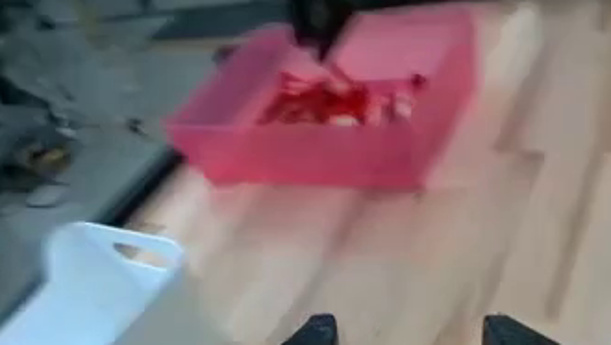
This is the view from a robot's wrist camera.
Prompt: What is the distance between the point at (510,303) and the point at (336,260), measured point to point (inches)? Tell me briefly.
Response: It comes to 5.3 inches.

Prompt: Which of the point at (510,303) and the point at (580,2) is at the front, depth-wise? Tell me briefly.
Response: The point at (510,303), by the look of it.

Prompt: Give the 3D distance separating the point at (150,95) and the point at (580,2). Measure in inches. Tell me briefly.
Response: Best guess: 113.5 inches.

Prompt: What's the depth of the point at (58,21) in this frame (inches)? Tell me briefly.
Response: Around 181.4 inches.

